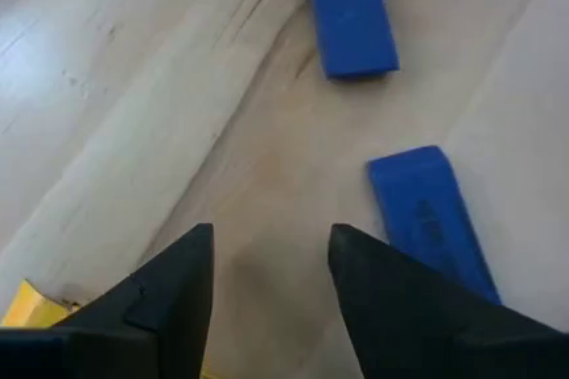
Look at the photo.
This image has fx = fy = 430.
To be in line with the small blue block at (358, 52), the fingertips should slide 0.9 inches to the right.
In the eye-in-hand camera, the up/down gap between the gripper's aim and the small blue block at (358, 52) is 1.8 inches up.
The gripper's remaining advance to be level with the small blue block at (358, 52) is 1.0 inches.
